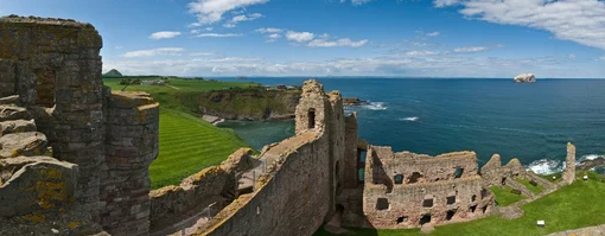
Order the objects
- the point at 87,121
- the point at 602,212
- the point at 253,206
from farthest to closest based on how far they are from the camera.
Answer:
the point at 602,212 > the point at 253,206 > the point at 87,121

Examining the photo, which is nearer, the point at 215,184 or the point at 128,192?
the point at 128,192

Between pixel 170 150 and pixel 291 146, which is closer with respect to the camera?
pixel 291 146

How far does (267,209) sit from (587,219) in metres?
21.8

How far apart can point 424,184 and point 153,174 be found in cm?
2113

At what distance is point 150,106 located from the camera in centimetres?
933

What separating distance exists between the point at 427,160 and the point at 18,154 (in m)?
28.3

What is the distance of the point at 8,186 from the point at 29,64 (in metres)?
3.80

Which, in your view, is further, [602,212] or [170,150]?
[170,150]

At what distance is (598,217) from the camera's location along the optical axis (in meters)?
25.8

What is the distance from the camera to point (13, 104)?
8.12 meters

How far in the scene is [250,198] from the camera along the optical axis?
14.8 metres

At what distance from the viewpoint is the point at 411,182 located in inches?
1243

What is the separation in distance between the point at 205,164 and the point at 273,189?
23.1 m

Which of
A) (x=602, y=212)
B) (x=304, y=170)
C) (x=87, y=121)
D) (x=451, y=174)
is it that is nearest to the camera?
(x=87, y=121)

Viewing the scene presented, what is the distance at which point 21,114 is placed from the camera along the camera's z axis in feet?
26.0

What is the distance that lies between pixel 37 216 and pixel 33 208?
119mm

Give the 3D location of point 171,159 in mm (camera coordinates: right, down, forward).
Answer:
(-12519, 3984, 39719)

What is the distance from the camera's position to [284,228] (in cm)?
1972

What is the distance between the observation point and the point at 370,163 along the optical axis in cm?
2913

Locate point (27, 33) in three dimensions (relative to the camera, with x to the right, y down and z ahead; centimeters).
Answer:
(-523, -160, 803)

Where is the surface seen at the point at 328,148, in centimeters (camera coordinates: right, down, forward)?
(169, 203, 2694)

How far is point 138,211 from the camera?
32.6ft
